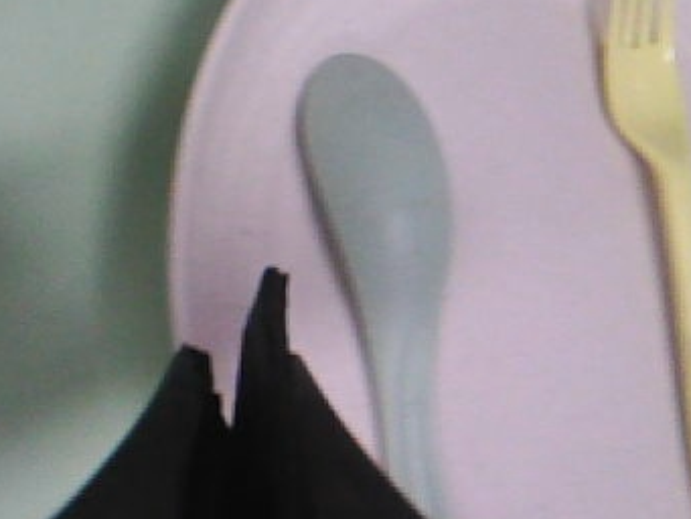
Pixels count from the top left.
What is the depth value of pixel (321,467)?
[A] 92 millimetres [B] 47 millimetres [C] 24 millimetres [D] 13 millimetres
[A]
What is the depth value of pixel (323,319)?
[A] 387 millimetres [B] 229 millimetres
[B]
What is the depth value of pixel (456,290)?
[A] 252 millimetres [B] 1190 millimetres [C] 116 millimetres [D] 547 millimetres
[A]
What is the depth value of pixel (284,365)?
[A] 62 millimetres [B] 113 millimetres [C] 34 millimetres [D] 208 millimetres
[B]
What is the depth value of pixel (665,501)?
[A] 173 millimetres [B] 287 millimetres
[B]
What is the depth value of pixel (138,43)?
[A] 396 millimetres [B] 214 millimetres
[B]
Give an estimate of the distance between pixel (323,319) and pixel (321,467).
[A] 71 millimetres [B] 137 millimetres [C] 37 millimetres
[B]
depth of pixel (535,382)
[A] 172 millimetres [B] 264 millimetres
[B]
